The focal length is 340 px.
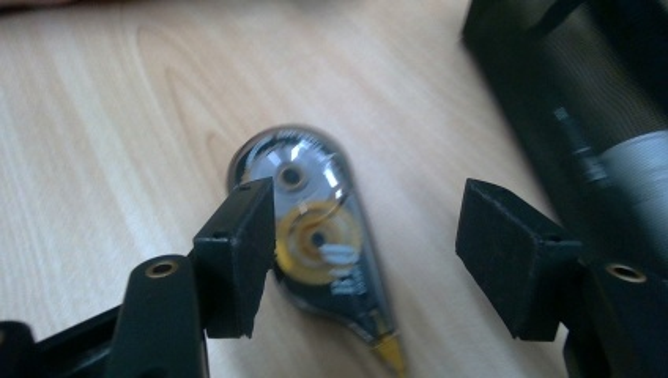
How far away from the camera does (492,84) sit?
17.8 cm

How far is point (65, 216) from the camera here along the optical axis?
0.445 ft

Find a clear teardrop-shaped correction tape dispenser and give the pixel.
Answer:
[315,254]

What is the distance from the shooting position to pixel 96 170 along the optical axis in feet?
0.478

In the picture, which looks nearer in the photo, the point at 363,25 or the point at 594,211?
the point at 594,211

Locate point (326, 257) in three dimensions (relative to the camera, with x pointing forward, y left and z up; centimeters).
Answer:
(11.9, 0.2, -2.4)

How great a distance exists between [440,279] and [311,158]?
0.225 feet

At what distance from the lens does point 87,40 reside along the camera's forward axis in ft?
0.601

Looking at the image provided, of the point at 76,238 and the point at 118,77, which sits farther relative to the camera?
the point at 118,77

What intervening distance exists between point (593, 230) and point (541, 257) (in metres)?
0.089

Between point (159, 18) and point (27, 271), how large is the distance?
0.146 m

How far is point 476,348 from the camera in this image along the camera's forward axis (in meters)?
0.120

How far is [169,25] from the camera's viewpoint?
191 mm

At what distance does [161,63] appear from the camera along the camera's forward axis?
0.580ft

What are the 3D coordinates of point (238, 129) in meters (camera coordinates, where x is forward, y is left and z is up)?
(0.160, 0.044, 0.027)

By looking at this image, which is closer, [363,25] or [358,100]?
[358,100]

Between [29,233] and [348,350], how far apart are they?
130mm

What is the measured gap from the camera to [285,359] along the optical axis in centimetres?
11.6
